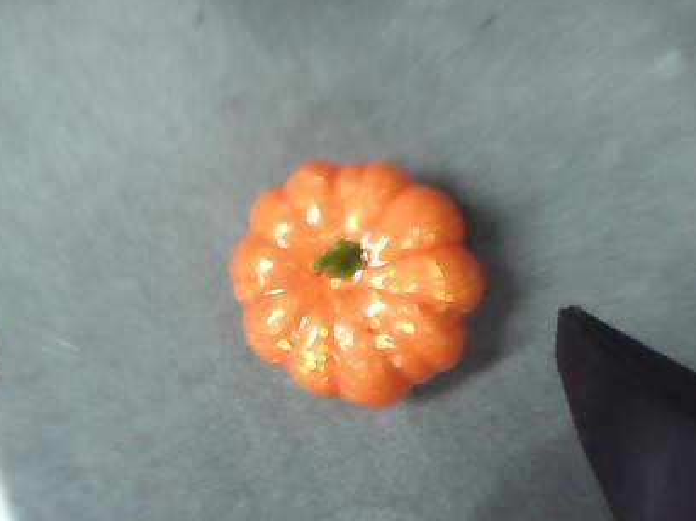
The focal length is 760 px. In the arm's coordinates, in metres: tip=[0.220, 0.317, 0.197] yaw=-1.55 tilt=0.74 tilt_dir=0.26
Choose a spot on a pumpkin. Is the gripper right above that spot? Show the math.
Pumpkin: pixel (357, 280)
Going straight down, the gripper lands at: (358, 381)
Error right in the picture ≈ 0.002 m
Error up in the picture ≈ 0.030 m
Picture right, in the arm's axes = (cos(yaw), sin(yaw)) = (cos(-1.55), sin(-1.55)) = (0.021, -1.000)
Picture up, in the arm's axes = (-sin(yaw), cos(yaw)) = (1.000, 0.021)
Move = error right × picture right + error up × picture up = 0.002 × (0.021, -1.000) + 0.030 × (1.000, 0.021) = (0.030, -0.001) m
New position = tip + move = (0.220, 0.317) + (0.030, -0.001) = (0.250, 0.316) m
Distance to move = √(0.030² + (-0.001)²) = 0.030 m
Lined up (within 0.02 m)? 0.030 ≥ 0.02, so no
